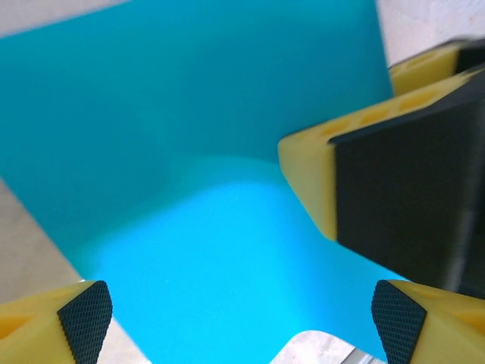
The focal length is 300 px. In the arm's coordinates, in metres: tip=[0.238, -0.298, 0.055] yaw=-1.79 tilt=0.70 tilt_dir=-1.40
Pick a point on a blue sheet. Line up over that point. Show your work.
Blue sheet: at (147, 111)
Going straight down, the gripper lands at: (181, 253)
Error right in the picture: about -0.010 m
Error up in the picture: about 0.056 m
Picture right, in the arm's axes = (cos(yaw), sin(yaw)) = (cos(-1.79), sin(-1.79)) = (-0.217, -0.976)
Picture up, in the arm's axes = (-sin(yaw), cos(yaw)) = (0.976, -0.217)
Move = error right * picture right + error up * picture up = -0.010 * (-0.217, -0.976) + 0.056 * (0.976, -0.217) = (0.057, -0.002) m
Target = tip + move = (0.238, -0.298) + (0.057, -0.002) = (0.295, -0.300) m
Distance to move = sqrt(0.057^2 + (-0.002)^2) = 0.057 m
Lined up to begin with (within 0.02 m)? 0.057 >= 0.02, so no
